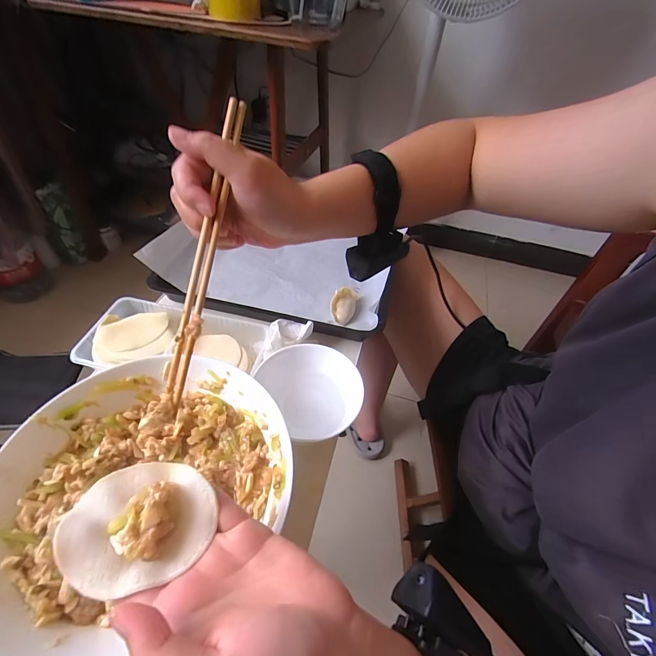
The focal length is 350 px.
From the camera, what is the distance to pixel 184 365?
23.7 cm

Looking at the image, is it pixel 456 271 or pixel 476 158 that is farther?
pixel 456 271

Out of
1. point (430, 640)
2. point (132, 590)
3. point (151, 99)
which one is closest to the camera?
point (132, 590)

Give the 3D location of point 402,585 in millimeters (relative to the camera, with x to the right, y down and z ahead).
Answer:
(50, 174, 239)

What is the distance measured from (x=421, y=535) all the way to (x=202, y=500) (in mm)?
414

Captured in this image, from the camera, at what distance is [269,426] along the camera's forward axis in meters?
0.309

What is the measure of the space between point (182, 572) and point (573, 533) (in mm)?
276

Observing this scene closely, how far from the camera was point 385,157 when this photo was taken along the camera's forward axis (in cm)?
31.5

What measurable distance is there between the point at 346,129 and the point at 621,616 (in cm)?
136.4

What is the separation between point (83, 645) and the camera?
21.7cm

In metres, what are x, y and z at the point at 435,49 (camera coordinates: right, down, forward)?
(0.261, -0.679, 0.862)

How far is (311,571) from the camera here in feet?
0.640

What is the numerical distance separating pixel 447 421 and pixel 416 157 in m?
0.430

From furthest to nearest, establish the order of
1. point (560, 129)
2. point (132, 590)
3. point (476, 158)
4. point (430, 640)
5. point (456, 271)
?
point (456, 271) → point (476, 158) → point (560, 129) → point (430, 640) → point (132, 590)

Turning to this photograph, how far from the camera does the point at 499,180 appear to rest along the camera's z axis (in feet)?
1.040

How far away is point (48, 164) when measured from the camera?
4.153 feet

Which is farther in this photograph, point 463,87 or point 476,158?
point 463,87

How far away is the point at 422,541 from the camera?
493 millimetres

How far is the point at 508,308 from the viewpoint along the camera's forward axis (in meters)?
1.652

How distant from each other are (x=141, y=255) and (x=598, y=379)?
0.525 meters

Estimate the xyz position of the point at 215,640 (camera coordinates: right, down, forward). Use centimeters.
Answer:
(-5.0, 13.7, 15.6)

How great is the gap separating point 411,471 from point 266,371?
0.623 meters

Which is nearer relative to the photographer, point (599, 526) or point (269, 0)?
point (599, 526)
